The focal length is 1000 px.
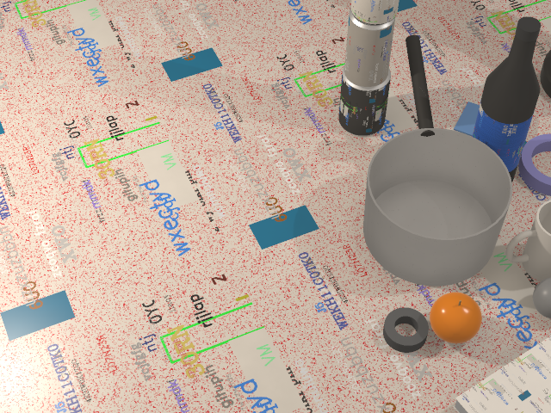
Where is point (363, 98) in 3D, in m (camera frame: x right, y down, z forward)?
(0.134, -0.164, 1.521)

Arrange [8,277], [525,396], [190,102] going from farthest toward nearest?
1. [190,102]
2. [8,277]
3. [525,396]

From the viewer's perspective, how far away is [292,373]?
1332 millimetres

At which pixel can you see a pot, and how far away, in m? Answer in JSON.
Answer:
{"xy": [434, 197], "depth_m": 1.512}

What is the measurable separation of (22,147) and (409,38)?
623 millimetres

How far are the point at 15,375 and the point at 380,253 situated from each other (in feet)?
1.720

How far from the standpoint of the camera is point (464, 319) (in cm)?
131.6

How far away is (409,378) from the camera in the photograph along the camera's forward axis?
1329 mm

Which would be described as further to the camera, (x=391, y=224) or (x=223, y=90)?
(x=223, y=90)

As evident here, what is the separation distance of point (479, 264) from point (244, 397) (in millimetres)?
383

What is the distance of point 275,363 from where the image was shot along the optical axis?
1.342m

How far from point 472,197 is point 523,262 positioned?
133 mm

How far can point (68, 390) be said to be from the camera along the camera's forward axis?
4.318 ft

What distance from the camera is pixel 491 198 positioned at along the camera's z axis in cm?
146.8

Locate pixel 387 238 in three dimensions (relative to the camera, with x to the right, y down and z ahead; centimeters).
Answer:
(15.4, 4.4, 137.9)

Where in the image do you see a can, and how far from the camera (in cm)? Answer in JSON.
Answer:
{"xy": [368, 52], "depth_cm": 144.4}

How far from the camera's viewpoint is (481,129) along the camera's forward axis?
144.5 cm

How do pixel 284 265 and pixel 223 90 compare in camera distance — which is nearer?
pixel 284 265

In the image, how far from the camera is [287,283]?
4.660 ft
